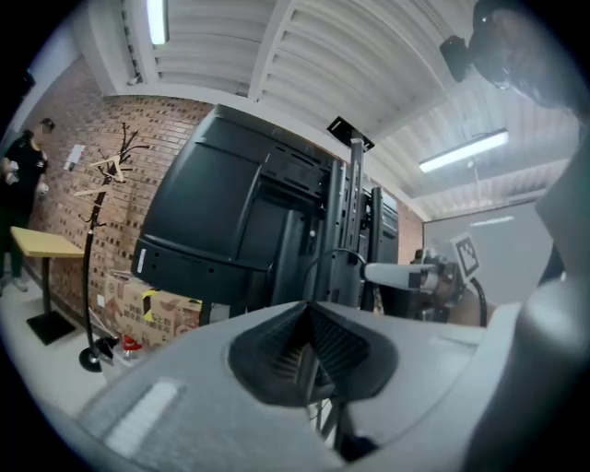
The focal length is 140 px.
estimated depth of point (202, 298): 11in
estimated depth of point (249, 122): 17in
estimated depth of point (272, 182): 14in
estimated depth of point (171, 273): 10in
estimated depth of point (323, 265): 14in
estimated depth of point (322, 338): 3in
